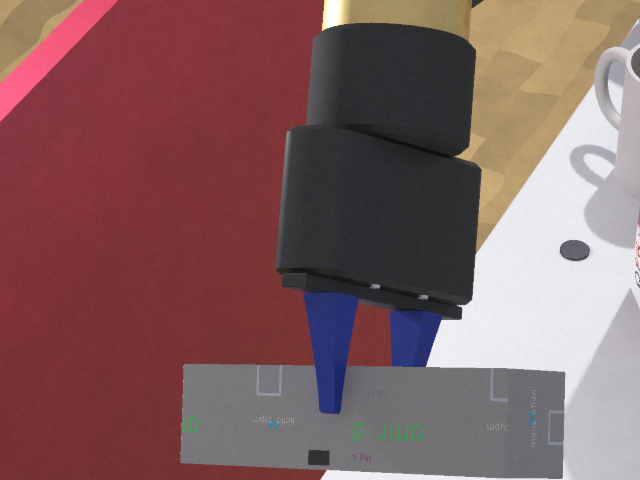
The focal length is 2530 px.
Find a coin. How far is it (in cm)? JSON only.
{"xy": [574, 250], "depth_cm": 175.8}
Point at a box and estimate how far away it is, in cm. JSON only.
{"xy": [377, 420], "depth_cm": 106.4}
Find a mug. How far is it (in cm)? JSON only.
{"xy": [628, 116], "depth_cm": 177.2}
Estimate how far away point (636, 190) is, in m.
1.80
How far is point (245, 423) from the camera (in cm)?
111.2
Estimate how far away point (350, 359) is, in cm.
230.3
